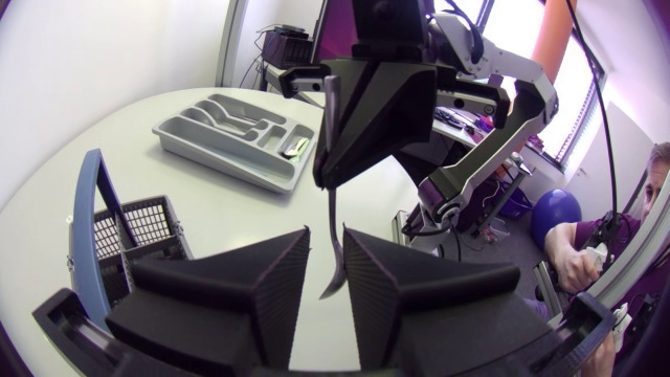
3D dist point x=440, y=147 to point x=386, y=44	2348 mm
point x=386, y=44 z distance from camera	136 mm
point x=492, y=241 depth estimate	1659 mm
